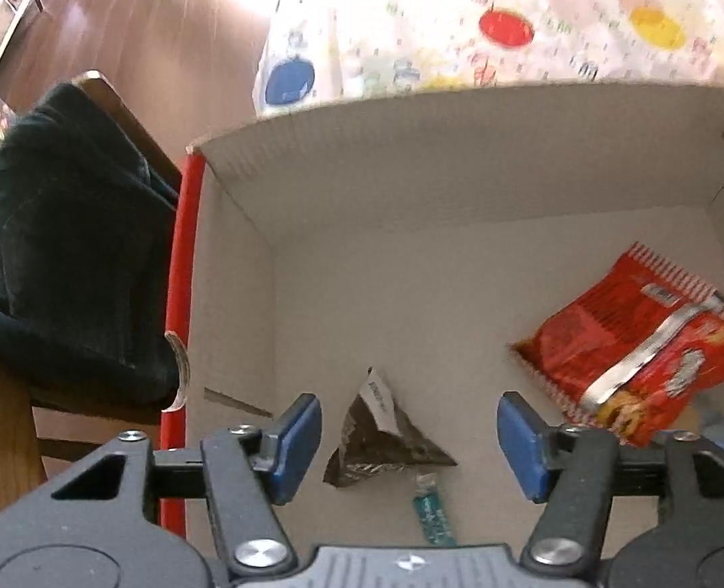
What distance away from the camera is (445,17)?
35.2cm

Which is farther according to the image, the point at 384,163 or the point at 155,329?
the point at 155,329

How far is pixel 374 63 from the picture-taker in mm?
344

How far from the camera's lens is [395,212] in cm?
26.8

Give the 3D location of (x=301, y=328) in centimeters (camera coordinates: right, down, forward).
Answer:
(-3.4, 1.9, 28.1)

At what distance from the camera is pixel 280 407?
0.269m

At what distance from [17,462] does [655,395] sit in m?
0.421

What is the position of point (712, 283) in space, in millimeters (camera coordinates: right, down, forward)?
(200, -5, 238)

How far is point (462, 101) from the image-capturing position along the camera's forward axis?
19.5 cm

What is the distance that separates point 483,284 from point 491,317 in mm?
19

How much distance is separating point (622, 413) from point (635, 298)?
0.065 m

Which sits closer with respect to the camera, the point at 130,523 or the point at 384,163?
the point at 130,523

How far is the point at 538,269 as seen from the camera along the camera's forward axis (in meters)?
0.264

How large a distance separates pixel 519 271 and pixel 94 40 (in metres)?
2.265

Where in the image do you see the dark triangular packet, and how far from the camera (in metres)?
(382, 441), 0.225 metres

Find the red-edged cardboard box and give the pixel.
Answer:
[483,186]

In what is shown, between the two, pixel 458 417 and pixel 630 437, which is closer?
pixel 630 437

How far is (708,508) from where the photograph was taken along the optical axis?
0.192ft

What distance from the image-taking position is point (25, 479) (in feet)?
1.007
